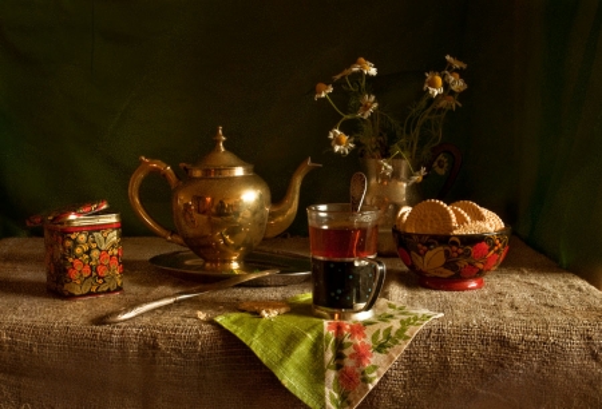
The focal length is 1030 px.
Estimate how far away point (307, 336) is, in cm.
100.4
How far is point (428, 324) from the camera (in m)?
1.008
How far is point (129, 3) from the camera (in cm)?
155.1
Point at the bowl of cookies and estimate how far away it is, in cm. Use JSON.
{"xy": [451, 243], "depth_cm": 112.0}
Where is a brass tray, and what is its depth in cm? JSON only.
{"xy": [250, 265], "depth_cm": 128.1}
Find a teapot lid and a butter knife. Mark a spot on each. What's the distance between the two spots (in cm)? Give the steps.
Teapot lid: pixel (218, 162), depth ~ 122.4 cm
Butter knife: pixel (179, 297), depth ~ 109.8 cm
Gap across the image ~ 15.2 cm
Depth gap = 122.4 - 109.8 = 12.6 cm
Distance = sqrt(gap across the image**2 + depth gap**2) = sqrt(15.2**2 + 12.6**2) = 19.7 cm
